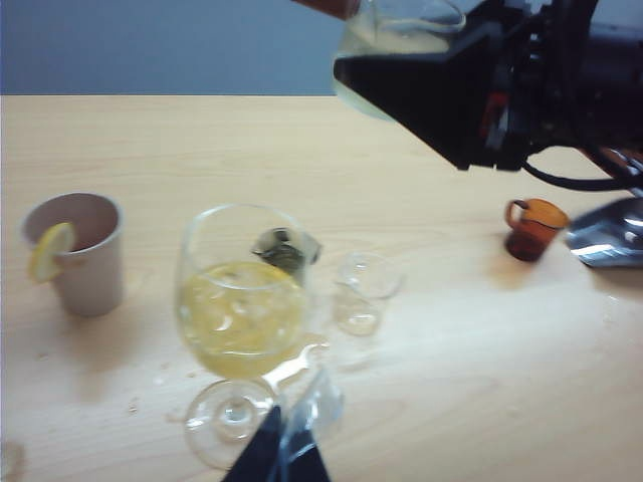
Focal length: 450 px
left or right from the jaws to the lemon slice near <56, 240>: left
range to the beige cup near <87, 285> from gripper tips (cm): 34.5
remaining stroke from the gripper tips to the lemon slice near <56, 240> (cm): 22.9
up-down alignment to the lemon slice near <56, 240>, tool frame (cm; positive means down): 8.3
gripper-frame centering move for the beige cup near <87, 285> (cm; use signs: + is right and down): -19.5, 13.7
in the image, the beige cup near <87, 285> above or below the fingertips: above
